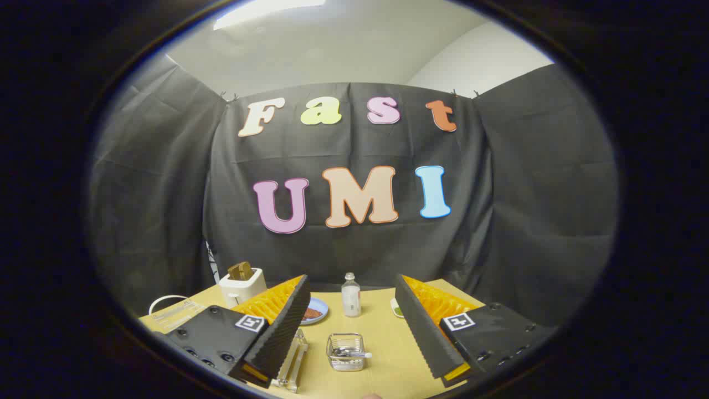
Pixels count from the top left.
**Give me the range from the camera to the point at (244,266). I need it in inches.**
20.4 inches.

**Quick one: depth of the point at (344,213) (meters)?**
0.837 meters.

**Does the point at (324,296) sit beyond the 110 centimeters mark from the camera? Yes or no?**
No.

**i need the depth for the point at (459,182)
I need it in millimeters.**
877 millimeters.

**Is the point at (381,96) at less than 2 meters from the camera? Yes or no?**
Yes.

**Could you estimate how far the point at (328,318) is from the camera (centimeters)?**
49.9 centimeters.

